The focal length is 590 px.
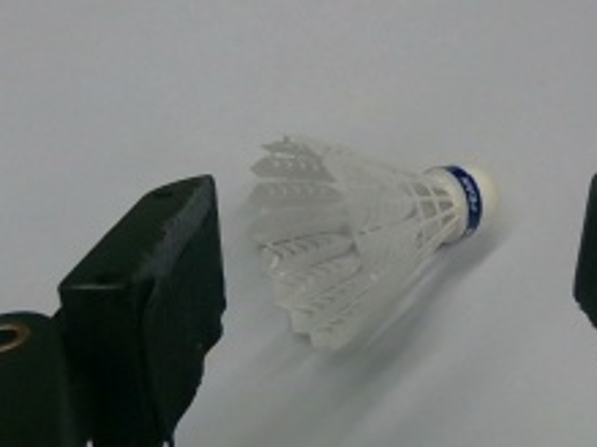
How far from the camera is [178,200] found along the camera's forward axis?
0.322ft

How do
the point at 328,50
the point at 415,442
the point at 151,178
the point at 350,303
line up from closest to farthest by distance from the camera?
the point at 415,442 → the point at 350,303 → the point at 151,178 → the point at 328,50

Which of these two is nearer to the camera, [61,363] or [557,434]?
[61,363]

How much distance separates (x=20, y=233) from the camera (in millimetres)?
212

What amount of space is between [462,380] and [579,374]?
4.0 centimetres

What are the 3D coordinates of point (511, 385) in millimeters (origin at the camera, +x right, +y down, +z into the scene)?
(69, 53, 184)

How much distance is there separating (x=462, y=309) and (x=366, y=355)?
1.47 inches

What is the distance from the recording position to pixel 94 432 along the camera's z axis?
0.258 feet

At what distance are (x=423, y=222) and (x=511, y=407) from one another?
0.067m

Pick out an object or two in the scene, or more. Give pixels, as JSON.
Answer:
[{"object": "white feathered shuttlecock", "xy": [361, 241]}]

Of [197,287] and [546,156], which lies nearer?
[197,287]

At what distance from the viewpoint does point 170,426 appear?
0.081 m

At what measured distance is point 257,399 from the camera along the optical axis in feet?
0.599

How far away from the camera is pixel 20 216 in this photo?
21.5 cm

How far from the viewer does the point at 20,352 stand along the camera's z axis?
0.239 ft

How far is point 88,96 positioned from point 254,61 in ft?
0.223

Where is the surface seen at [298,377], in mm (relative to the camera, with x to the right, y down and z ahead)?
(0, 48, 186)

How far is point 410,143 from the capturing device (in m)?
0.234
